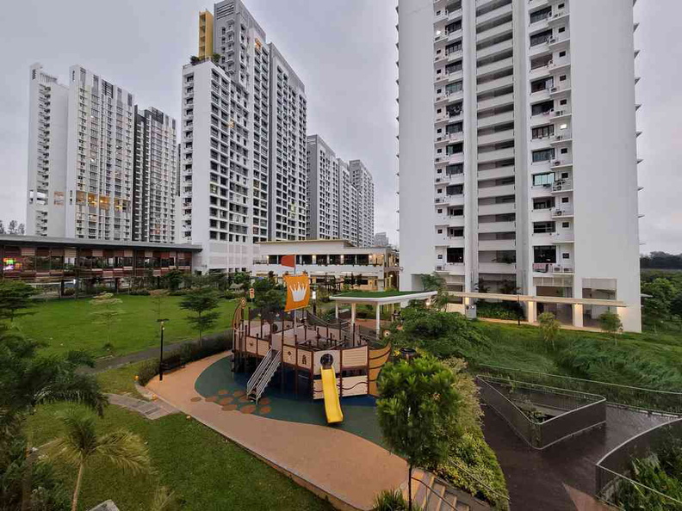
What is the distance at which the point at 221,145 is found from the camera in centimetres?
6053

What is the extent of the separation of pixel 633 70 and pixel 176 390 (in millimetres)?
51108

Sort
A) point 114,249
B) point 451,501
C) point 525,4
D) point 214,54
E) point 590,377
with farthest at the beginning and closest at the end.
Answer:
point 214,54 > point 114,249 > point 525,4 > point 590,377 > point 451,501

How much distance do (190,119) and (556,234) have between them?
66.8 meters

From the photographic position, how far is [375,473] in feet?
32.2

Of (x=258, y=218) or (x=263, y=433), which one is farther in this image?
(x=258, y=218)

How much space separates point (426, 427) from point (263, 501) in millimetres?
5712

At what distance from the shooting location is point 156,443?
10914 mm

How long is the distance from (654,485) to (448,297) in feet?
76.2

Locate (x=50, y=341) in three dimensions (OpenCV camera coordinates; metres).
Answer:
(-22.29, 6.57, 21.92)

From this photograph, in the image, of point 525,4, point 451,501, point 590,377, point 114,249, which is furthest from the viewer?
point 114,249

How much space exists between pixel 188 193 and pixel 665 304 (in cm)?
7499

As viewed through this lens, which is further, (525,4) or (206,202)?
(206,202)

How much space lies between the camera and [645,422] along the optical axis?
13383 millimetres

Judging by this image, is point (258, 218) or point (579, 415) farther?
point (258, 218)

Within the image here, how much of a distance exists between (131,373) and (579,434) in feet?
77.2

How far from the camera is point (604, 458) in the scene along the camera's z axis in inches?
374

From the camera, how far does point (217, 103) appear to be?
58375mm

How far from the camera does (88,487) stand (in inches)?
339

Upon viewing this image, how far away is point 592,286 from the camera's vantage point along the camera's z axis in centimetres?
3127

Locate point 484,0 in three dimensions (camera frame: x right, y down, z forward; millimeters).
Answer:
(19675, -35037, 39219)

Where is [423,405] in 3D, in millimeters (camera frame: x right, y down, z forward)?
(1942, 3549, 6750)

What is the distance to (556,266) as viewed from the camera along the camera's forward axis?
32750mm
